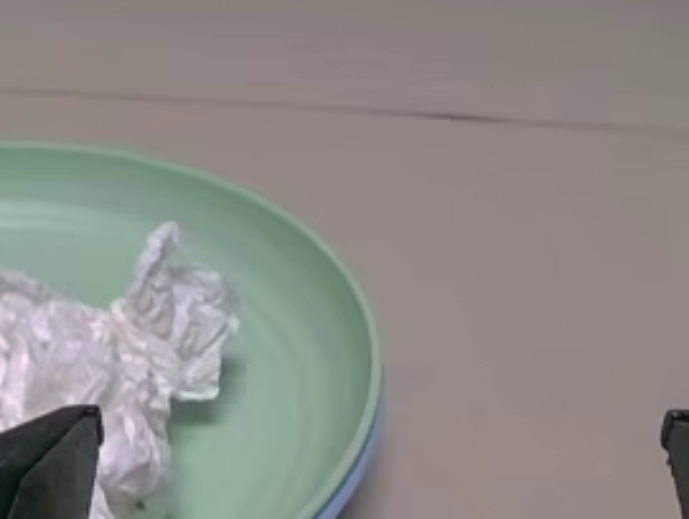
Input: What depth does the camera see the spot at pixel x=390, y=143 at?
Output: 16.6 inches
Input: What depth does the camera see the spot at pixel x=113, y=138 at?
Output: 16.1 inches
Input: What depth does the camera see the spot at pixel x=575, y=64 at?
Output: 21.2 inches
